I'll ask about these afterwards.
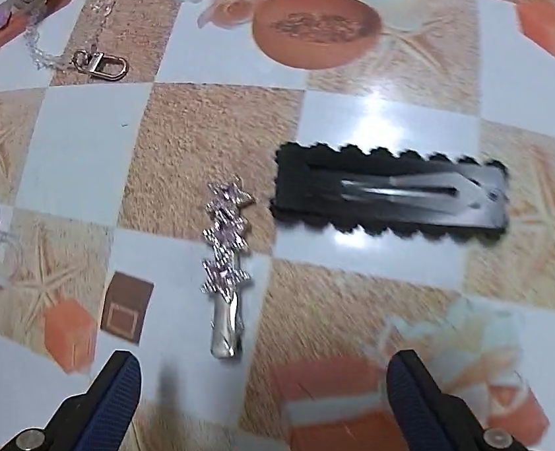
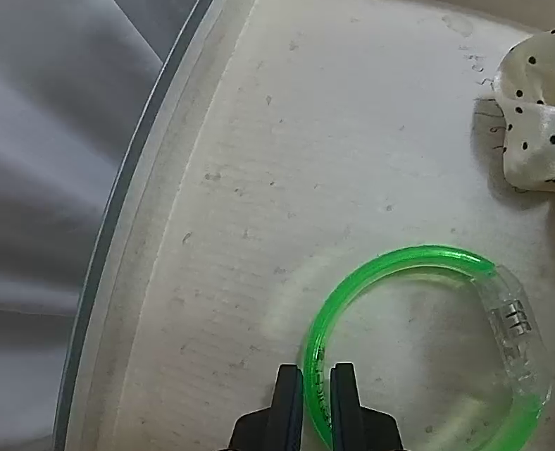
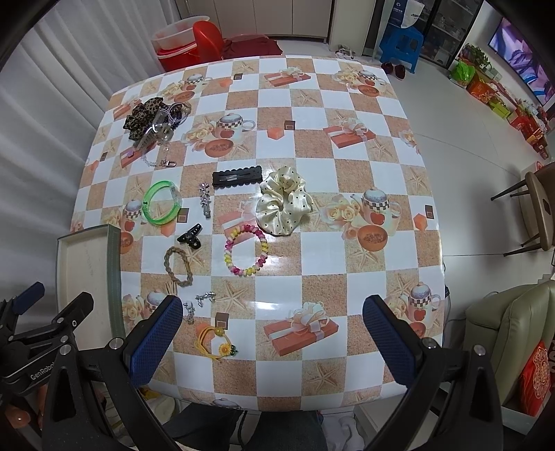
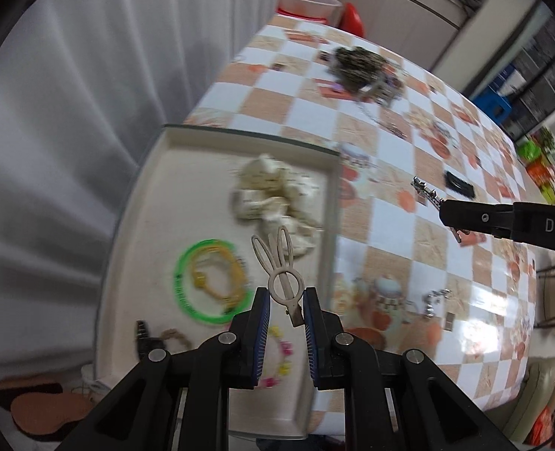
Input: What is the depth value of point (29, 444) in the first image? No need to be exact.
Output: I'd estimate 63 mm.
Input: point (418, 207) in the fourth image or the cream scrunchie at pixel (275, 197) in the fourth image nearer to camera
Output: Looks like the cream scrunchie at pixel (275, 197) in the fourth image.
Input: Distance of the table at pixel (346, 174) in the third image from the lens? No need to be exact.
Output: It's about 330 mm away.
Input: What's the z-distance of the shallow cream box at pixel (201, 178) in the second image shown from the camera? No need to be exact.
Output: Estimated at 160 mm.
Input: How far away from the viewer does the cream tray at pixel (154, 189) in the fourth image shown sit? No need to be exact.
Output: 235 mm or so.
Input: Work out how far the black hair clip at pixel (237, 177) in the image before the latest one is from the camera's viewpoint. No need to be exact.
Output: It's roughly 330 mm from the lens.
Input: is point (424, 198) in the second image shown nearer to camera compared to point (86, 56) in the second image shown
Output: Yes.
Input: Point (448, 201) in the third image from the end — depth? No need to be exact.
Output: It's about 139 mm away.
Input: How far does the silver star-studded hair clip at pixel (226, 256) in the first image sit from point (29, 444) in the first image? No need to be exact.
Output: Roughly 93 mm in a straight line.
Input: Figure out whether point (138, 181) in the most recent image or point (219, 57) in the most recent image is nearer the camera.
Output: That's point (138, 181) in the most recent image.
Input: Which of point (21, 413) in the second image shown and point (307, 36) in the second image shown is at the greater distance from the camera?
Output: That would be point (21, 413) in the second image shown.
